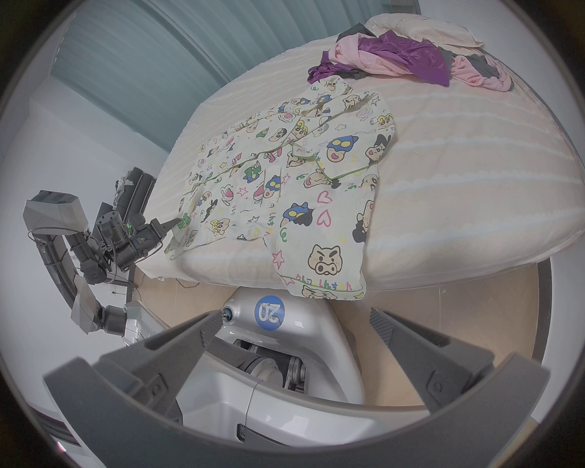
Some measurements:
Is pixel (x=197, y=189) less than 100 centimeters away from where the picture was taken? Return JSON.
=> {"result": true}
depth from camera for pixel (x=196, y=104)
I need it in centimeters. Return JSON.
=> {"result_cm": 129.6}
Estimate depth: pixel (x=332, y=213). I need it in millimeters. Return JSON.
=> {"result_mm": 205}
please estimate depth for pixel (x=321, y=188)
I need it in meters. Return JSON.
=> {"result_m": 0.227}
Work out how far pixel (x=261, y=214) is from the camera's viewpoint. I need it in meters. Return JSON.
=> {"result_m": 0.277}
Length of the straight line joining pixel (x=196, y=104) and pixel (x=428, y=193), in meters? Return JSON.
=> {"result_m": 2.206}
